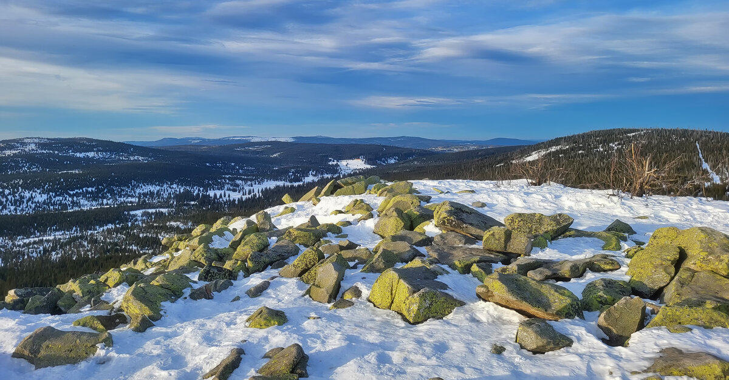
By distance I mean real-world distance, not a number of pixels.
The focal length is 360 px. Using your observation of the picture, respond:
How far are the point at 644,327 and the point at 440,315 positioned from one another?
4.71 metres

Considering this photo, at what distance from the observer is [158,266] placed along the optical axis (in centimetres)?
2255

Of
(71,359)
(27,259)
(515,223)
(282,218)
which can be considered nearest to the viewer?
(71,359)

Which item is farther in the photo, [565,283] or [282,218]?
[282,218]

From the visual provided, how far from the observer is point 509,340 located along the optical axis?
8602 mm

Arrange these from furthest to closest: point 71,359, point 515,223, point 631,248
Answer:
point 515,223 → point 631,248 → point 71,359

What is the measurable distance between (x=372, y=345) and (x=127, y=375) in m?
5.64

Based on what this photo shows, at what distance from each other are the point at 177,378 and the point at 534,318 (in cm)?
865

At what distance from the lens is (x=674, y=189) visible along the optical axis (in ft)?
104

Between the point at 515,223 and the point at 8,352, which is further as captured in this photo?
the point at 515,223

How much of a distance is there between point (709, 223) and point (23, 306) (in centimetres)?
3504

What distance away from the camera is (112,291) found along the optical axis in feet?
47.5

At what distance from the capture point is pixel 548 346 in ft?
25.9

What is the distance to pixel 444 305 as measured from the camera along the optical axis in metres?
10.3

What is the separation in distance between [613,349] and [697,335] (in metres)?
1.61

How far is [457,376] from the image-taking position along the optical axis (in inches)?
288

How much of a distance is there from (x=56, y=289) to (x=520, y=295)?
19233 mm

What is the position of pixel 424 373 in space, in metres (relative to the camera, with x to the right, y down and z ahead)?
(1.25, 3.79, 7.43)

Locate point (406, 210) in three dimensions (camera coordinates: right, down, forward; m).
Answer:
(2.49, 1.24, 21.19)

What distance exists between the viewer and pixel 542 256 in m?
14.2

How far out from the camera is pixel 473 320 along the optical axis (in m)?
9.76

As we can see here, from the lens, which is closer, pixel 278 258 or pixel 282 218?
pixel 278 258

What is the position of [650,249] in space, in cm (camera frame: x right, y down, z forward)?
(936, 194, 1177)
